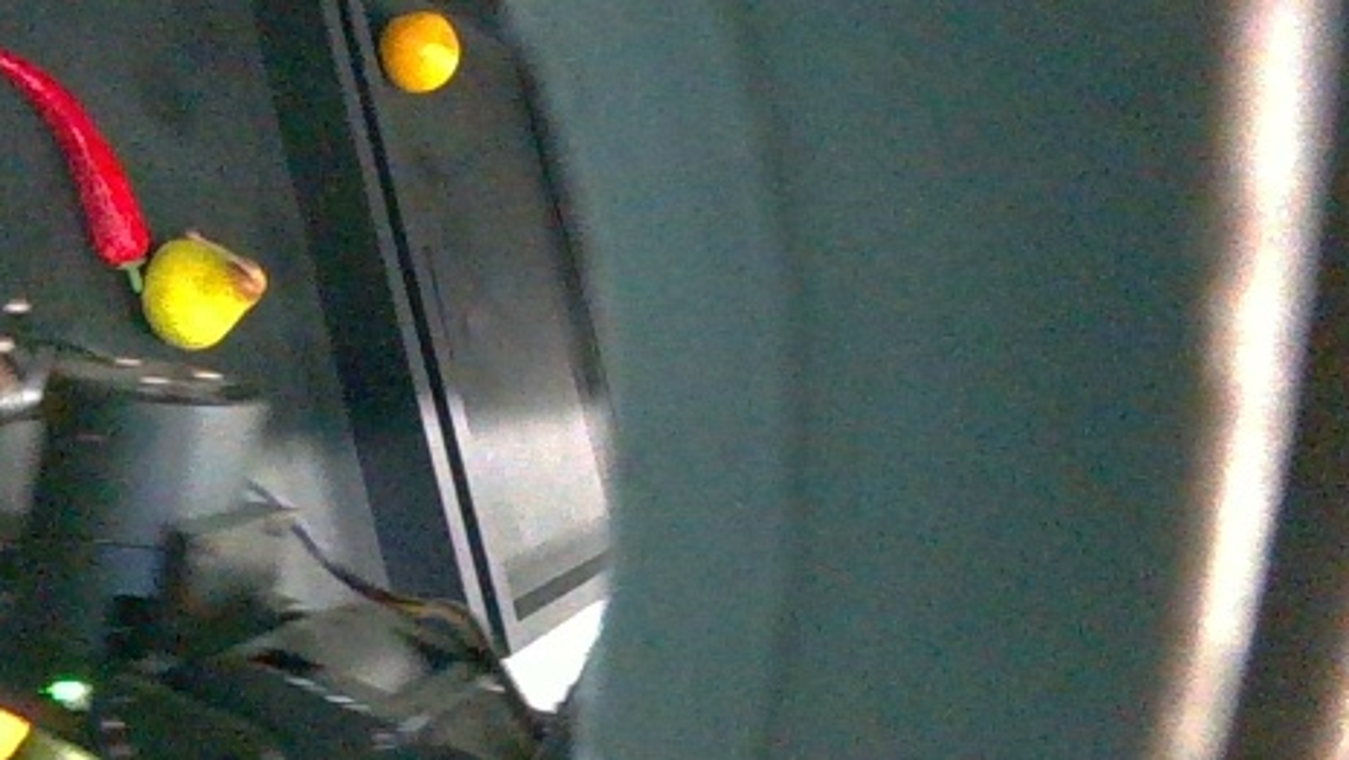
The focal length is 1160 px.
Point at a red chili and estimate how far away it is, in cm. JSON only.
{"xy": [79, 152], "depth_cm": 70.1}
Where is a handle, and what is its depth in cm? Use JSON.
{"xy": [918, 369], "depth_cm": 6.1}
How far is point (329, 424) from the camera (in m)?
0.899
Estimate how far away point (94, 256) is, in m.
0.718
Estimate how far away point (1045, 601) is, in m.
0.062
